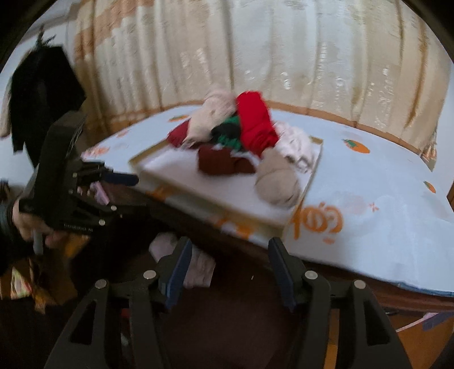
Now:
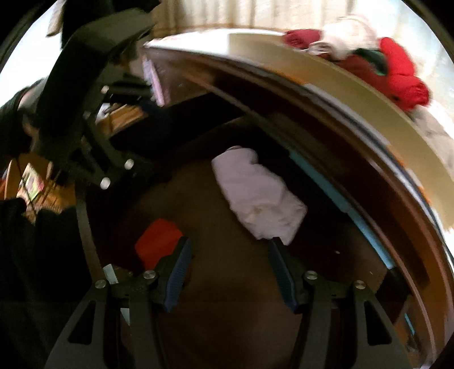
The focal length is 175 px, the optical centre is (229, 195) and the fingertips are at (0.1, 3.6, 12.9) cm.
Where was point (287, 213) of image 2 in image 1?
[201, 267]
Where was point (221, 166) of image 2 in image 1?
[154, 251]
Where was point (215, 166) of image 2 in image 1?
[152, 252]
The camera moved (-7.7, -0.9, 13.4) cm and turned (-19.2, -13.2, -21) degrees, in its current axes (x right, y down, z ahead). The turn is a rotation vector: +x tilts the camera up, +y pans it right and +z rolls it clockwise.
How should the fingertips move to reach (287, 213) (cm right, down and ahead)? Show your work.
Match in image 1: (201, 267)
Lens distortion: too large to triangulate
Depth by eye ≈ 19.7 cm
Right of the camera ≈ 6.9 cm
Down from the camera ≈ 2.1 cm
From the fingertips = (right, down, depth) − fingertips = (6.9, 2.1, 19.7) − (0.1, 3.6, 12.9) = (6.8, -1.5, 6.8) cm
Is that point where the fingertips would close? no
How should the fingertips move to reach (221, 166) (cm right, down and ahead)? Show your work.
Match in image 1: (154, 251)
Lens distortion: too large to triangulate
Depth by eye ≈ 20.9 cm
Right of the camera = (x − centre x) × depth ÷ focal length = (221 − 229) × 20.9 ÷ 175 = -1.0 cm
Down from the camera = (y − centre y) × depth ÷ focal length = (166 − 195) × 20.9 ÷ 175 = -3.5 cm
From the fingertips = (right, down, depth) − fingertips = (-1.0, -3.5, 20.9) − (0.1, 3.6, 12.9) = (-1.1, -7.1, 8.0) cm
Is that point where the fingertips would close? no
